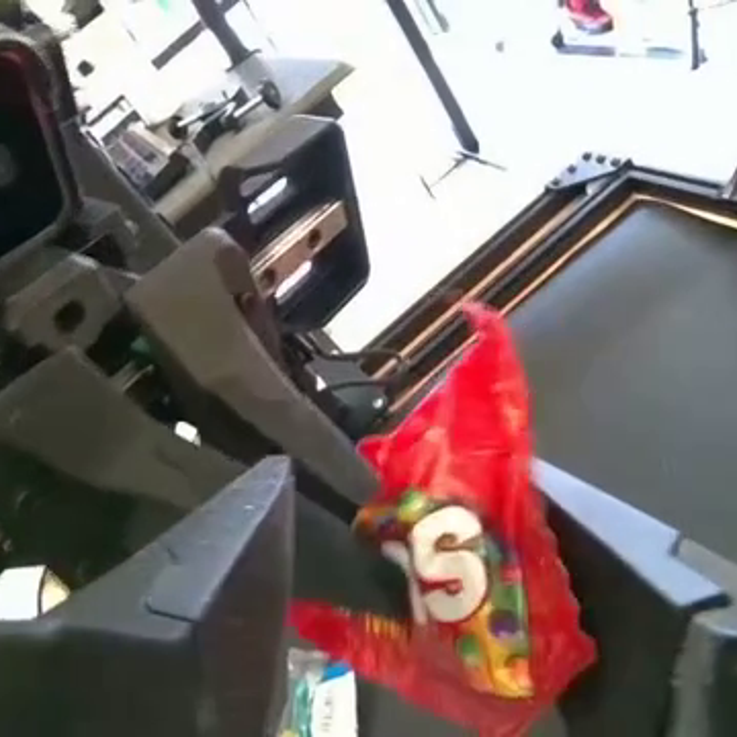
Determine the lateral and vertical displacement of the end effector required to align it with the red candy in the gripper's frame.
right: 0.010 m, then down: 0.013 m
